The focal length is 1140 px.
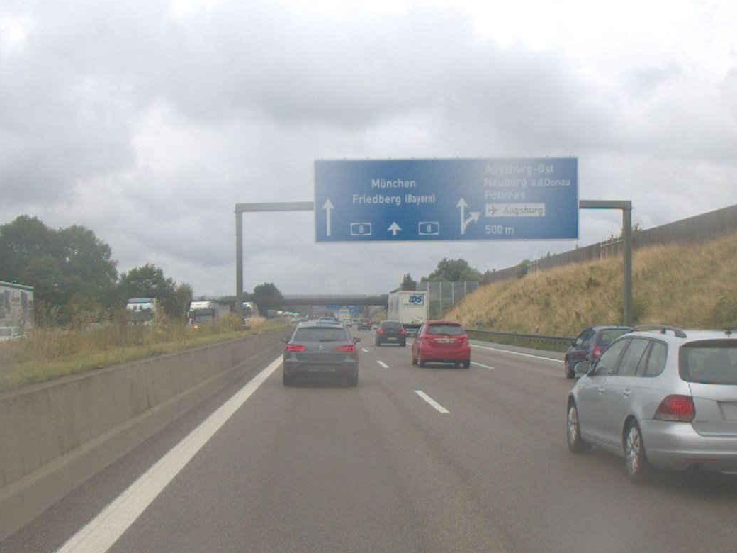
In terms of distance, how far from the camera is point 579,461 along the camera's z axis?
1253 centimetres

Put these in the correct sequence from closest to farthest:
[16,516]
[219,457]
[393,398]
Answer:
[16,516] < [219,457] < [393,398]

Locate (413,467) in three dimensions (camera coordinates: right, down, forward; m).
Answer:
(0.47, 1.91, 11.98)

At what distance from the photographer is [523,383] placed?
28.1 meters

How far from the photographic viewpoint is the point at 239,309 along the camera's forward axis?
200 ft

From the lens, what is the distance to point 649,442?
1049cm

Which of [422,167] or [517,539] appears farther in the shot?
[422,167]

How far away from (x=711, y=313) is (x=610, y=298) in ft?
82.5

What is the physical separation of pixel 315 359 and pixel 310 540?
16148 millimetres

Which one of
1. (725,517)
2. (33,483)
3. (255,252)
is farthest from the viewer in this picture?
(255,252)

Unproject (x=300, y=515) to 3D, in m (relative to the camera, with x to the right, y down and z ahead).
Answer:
(-0.54, 1.78, 8.93)

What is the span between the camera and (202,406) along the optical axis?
19.5 metres

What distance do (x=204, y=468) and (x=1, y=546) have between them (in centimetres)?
436

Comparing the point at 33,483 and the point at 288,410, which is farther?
the point at 288,410

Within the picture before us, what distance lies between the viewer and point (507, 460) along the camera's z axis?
12.6 meters

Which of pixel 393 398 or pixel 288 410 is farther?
pixel 393 398

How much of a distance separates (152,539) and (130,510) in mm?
1221

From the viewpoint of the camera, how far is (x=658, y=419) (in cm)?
1027

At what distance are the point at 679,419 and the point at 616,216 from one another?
52649 mm

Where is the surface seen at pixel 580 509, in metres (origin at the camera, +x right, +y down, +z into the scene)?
(1.76, 1.84, 9.45)

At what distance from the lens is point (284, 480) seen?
10904mm

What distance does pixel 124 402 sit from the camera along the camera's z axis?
12.9m

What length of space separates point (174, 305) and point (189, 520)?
1072 inches
